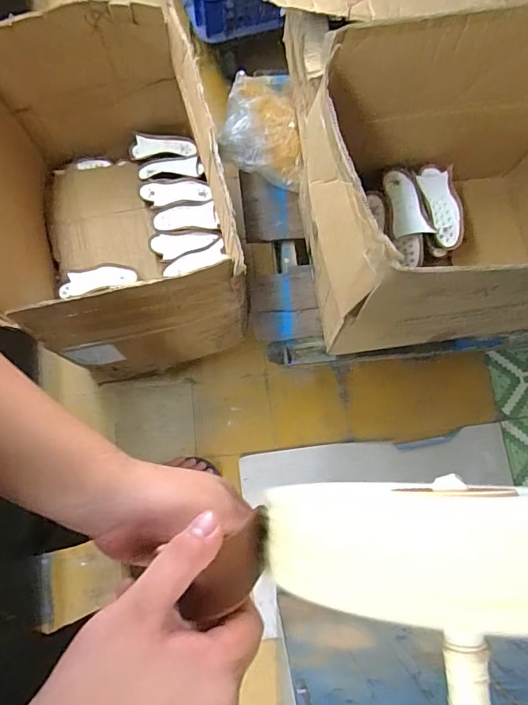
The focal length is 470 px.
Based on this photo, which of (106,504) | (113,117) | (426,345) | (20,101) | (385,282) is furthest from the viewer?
(113,117)

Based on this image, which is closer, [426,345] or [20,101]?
[426,345]

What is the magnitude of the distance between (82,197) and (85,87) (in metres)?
0.278

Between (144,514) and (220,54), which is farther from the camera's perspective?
(220,54)

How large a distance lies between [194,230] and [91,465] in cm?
101.9

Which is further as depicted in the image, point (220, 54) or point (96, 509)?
point (220, 54)

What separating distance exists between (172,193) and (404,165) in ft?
2.041

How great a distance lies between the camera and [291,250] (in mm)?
1085

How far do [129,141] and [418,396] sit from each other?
1105 mm

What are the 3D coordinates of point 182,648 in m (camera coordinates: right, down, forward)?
(-0.046, 0.165, 0.265)

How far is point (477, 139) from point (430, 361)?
598mm

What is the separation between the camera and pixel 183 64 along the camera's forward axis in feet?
3.179

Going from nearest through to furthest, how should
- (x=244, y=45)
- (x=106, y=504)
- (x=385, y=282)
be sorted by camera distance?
1. (x=106, y=504)
2. (x=385, y=282)
3. (x=244, y=45)

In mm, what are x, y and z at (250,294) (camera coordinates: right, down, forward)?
(-31, -133, 1090)

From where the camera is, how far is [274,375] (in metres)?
1.293

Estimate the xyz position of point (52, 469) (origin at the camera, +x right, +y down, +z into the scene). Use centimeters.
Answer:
(-14.5, 8.0, 32.5)

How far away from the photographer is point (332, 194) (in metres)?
0.722

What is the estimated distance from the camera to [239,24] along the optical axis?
136.4 cm

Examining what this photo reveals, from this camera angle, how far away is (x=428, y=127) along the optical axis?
0.912 meters

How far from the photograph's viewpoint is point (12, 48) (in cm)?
99.8

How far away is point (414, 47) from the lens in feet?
2.409

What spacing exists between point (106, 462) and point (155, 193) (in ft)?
3.663

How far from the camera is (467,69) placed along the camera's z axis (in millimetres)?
800
